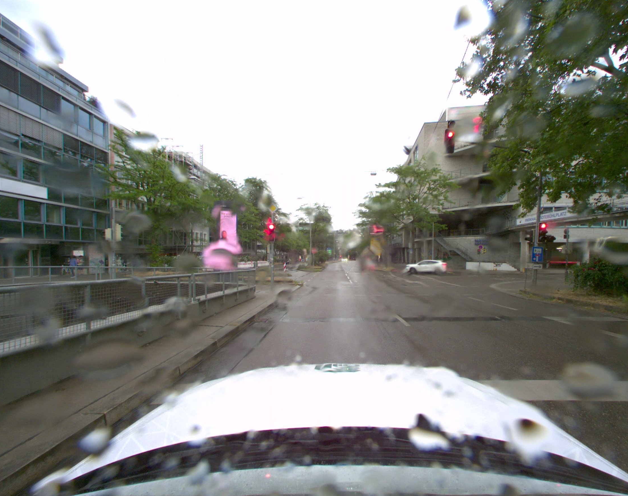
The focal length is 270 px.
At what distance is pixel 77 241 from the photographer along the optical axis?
87.9ft

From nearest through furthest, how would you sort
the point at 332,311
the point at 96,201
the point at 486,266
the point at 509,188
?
1. the point at 332,311
2. the point at 509,188
3. the point at 96,201
4. the point at 486,266

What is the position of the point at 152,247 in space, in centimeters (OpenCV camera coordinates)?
(-1645, 5, 2954)

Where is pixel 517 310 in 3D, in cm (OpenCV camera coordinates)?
(618, 185, 779)

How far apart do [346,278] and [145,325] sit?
18.8 metres

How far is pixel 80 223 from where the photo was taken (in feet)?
88.7

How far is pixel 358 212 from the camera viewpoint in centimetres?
4667

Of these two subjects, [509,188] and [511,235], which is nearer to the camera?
[509,188]

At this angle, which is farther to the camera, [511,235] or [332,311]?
[511,235]

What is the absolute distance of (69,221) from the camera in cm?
3060

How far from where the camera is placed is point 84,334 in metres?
3.65

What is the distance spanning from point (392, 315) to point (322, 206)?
42494mm

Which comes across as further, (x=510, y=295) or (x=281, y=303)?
(x=510, y=295)

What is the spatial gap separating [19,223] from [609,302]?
1343 inches

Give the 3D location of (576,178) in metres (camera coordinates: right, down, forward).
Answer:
(13.07, -3.39, 12.85)

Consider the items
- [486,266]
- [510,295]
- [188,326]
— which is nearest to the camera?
[188,326]

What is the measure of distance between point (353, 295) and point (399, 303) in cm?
272

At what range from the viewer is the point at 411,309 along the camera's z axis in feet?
26.7

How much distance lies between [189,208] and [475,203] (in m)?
36.4

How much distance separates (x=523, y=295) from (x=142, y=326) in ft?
43.0

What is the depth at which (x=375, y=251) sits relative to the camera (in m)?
41.2

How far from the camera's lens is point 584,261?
9.87 m

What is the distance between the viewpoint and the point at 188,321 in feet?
19.7
